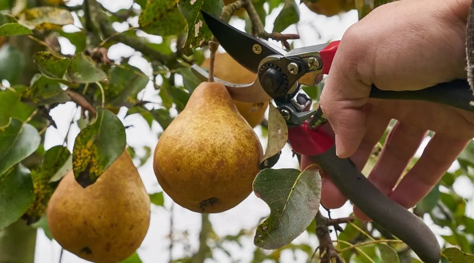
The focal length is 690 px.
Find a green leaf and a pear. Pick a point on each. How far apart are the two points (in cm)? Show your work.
Green leaf: pixel (286, 204), depth ≈ 44.0 cm
Pear: pixel (208, 153), depth ≈ 46.3 cm
Offset across the image ≈ 6.1 cm
Depth offset = 46.3 - 44.0 = 2.3 cm
Straight-line distance = √(offset across the image² + depth offset²) = √(6.1² + 2.3²) = 6.5 cm
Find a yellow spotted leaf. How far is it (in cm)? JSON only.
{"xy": [98, 146], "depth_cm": 52.8}
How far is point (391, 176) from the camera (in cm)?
57.0
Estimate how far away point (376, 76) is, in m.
0.41
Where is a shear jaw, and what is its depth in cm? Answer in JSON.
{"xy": [237, 89], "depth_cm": 53.3}
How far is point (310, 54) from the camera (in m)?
0.47
